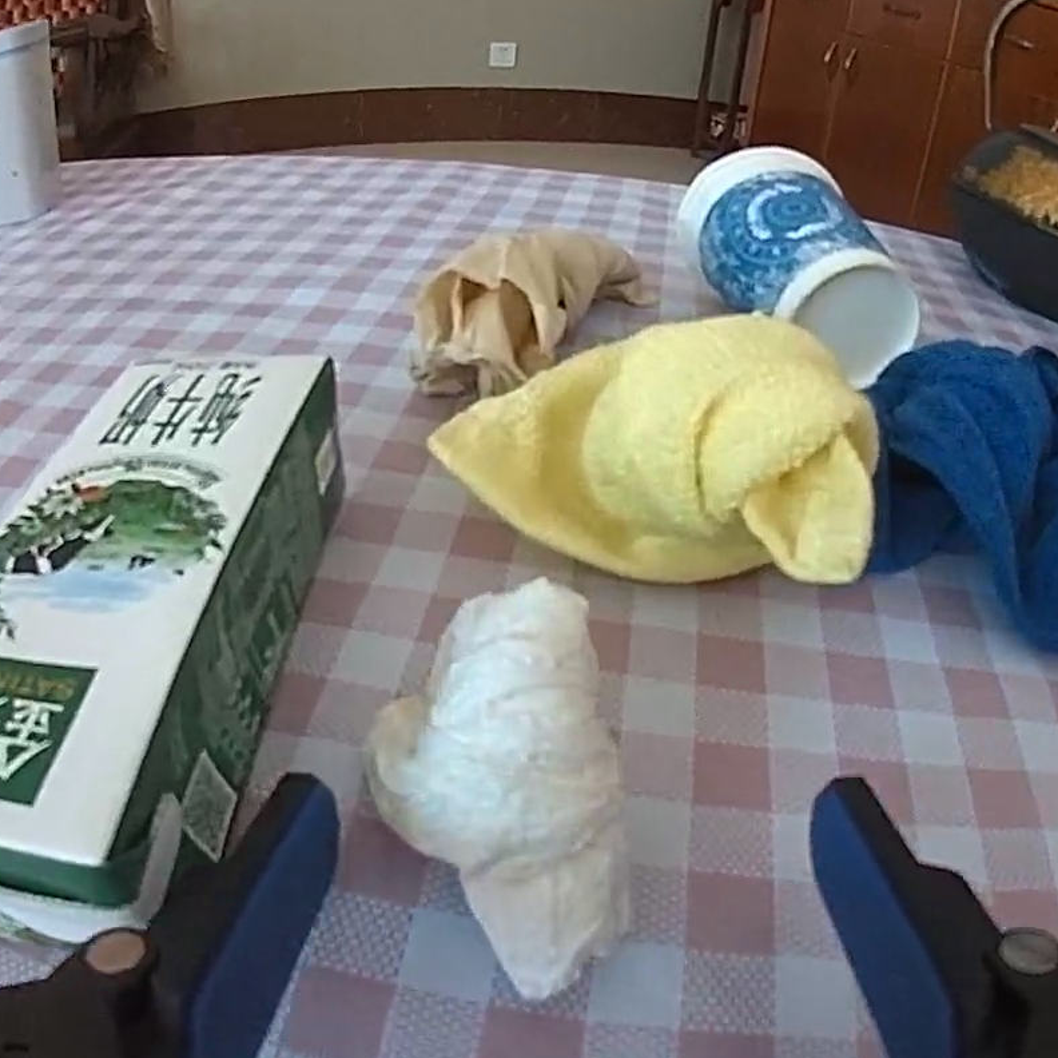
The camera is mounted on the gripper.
In this photo, the way the green tissue box @ <110, 616> must go, left or right, to reach the white crumpled wad @ <510, 776> is right.
With the white crumpled wad @ <510, 776> as reference, camera depth of the tipped blue-white cup: farther.
Horizontal move in the image needed to bring the green tissue box @ <110, 616> to the tipped blue-white cup: right.
If the tan crumpled wad @ <517, 309> were picked up and set down at the green tissue box @ <110, 616>, it would have traveled across the image to the left.
In image terms, the vertical direction the white crumpled wad @ <510, 776> must move to reach the green tissue box @ <110, 616> is up.
